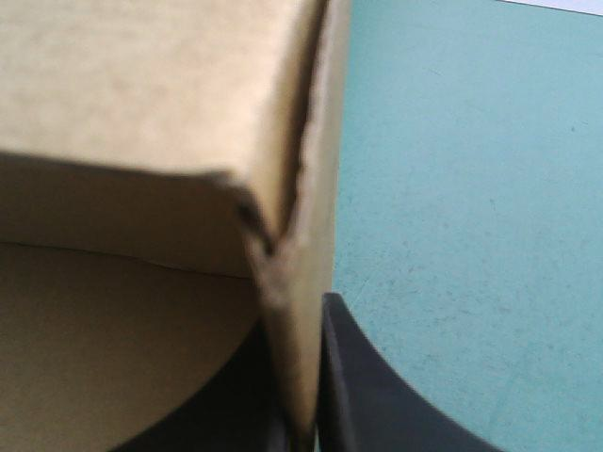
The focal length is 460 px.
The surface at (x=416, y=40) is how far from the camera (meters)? 0.368 m.
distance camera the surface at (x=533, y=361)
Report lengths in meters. 0.232 m.
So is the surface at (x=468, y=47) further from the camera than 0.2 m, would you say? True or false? True.
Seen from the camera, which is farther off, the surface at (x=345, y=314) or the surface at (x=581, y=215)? The surface at (x=581, y=215).
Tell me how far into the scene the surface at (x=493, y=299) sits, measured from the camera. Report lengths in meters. 0.250 m.
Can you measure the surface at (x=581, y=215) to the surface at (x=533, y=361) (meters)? 0.099 m.
